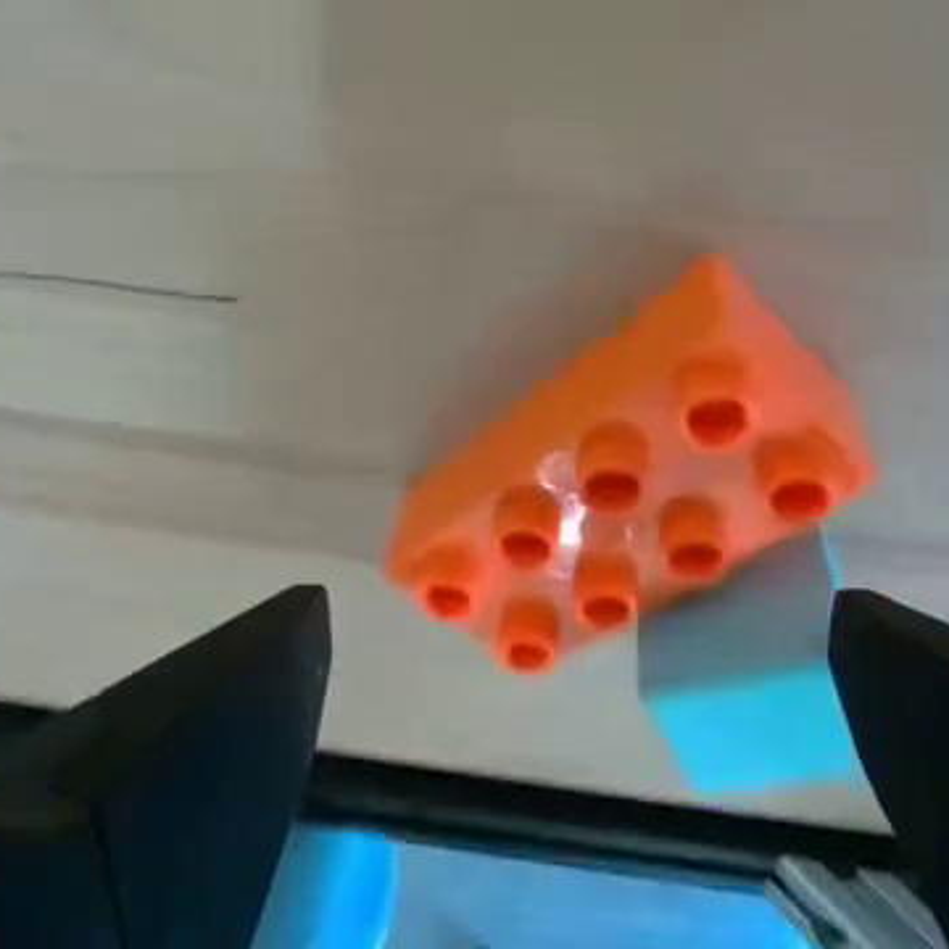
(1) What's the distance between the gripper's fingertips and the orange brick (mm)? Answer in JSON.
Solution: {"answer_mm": 24}
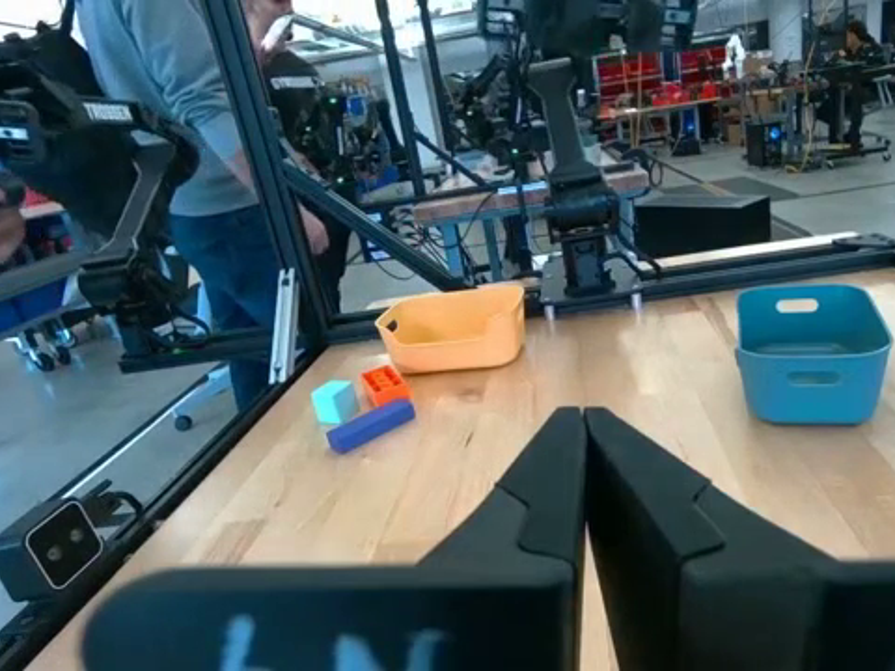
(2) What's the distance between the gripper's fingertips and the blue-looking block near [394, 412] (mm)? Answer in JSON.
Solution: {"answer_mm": 449}
